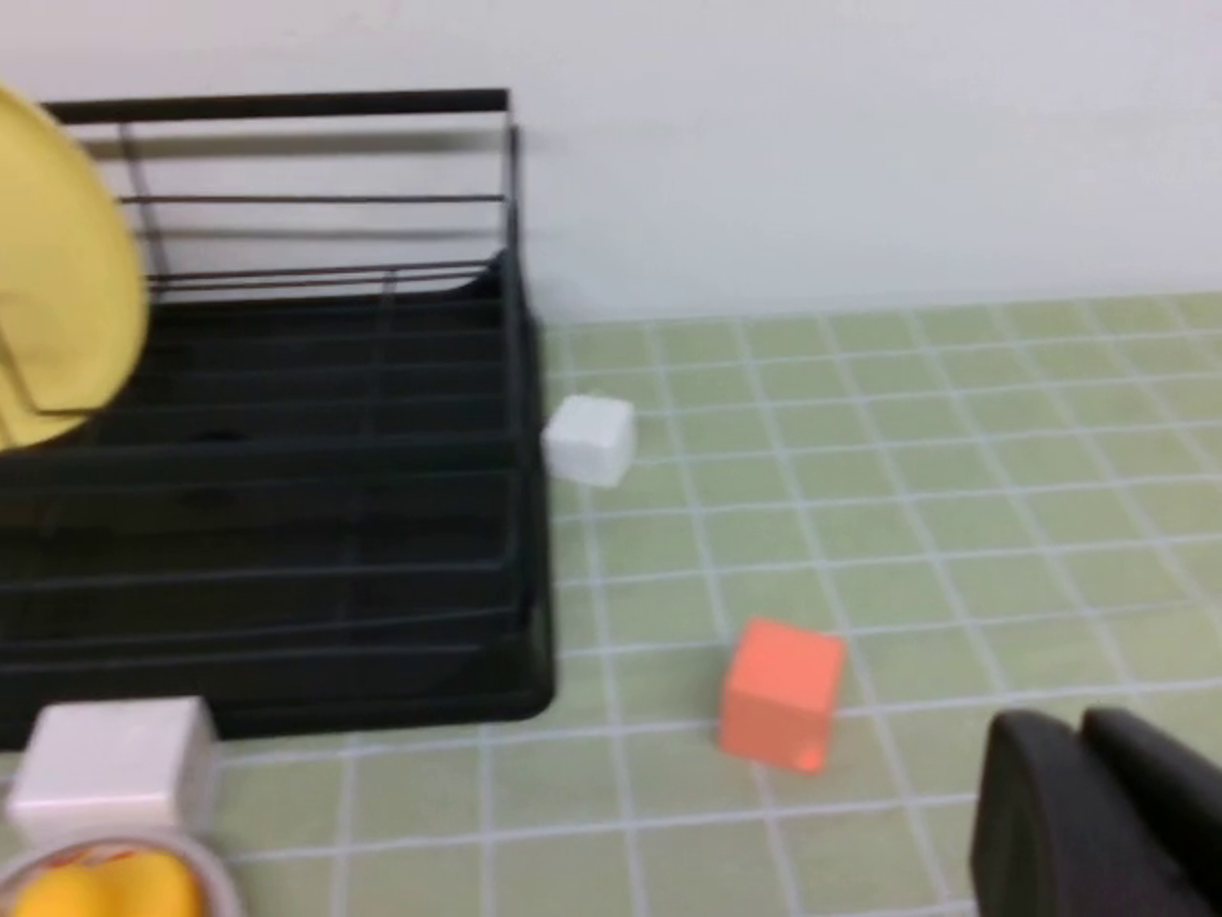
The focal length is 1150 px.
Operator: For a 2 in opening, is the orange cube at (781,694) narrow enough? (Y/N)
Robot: Y
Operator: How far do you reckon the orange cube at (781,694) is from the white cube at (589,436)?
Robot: I'd say 17.3 cm.
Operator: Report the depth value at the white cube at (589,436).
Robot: Around 51.7 cm.
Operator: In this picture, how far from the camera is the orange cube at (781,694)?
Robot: Around 38.5 cm.
